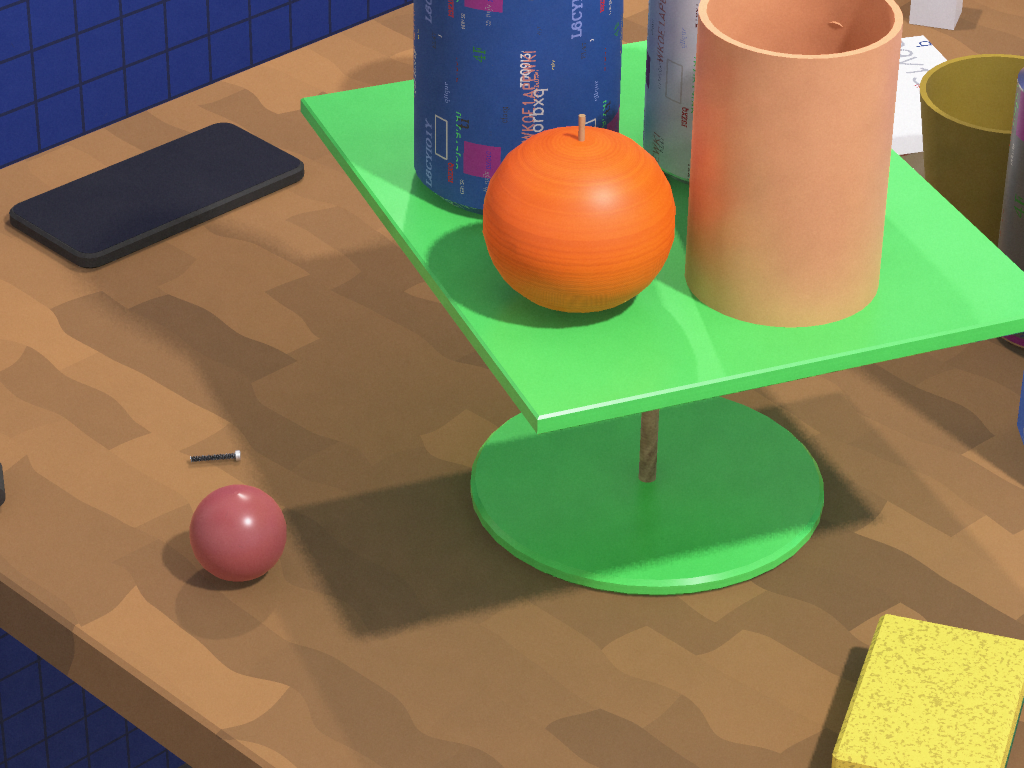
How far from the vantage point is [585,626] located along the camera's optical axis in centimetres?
120.3

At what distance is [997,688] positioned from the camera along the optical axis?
3.714 ft

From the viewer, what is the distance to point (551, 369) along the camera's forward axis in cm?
109.3

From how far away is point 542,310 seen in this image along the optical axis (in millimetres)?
1129

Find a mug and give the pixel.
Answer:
(791, 157)

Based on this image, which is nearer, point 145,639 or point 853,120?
point 853,120

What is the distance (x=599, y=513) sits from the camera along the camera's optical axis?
1256 mm

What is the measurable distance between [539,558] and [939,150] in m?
0.318

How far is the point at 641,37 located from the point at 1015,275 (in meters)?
0.541

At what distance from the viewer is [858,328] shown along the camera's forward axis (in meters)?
1.121

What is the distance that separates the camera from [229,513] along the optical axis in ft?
3.944

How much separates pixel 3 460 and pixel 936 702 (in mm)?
428

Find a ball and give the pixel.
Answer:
(238, 532)

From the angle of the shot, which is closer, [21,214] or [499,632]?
[499,632]

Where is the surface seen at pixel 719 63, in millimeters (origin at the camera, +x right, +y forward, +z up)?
(75, 1079, 116)

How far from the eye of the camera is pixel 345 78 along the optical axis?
1.613 m

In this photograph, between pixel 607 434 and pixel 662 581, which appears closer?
pixel 662 581

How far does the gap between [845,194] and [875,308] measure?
0.191 feet

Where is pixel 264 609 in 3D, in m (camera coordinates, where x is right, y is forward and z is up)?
(-0.101, 1.210, -0.092)
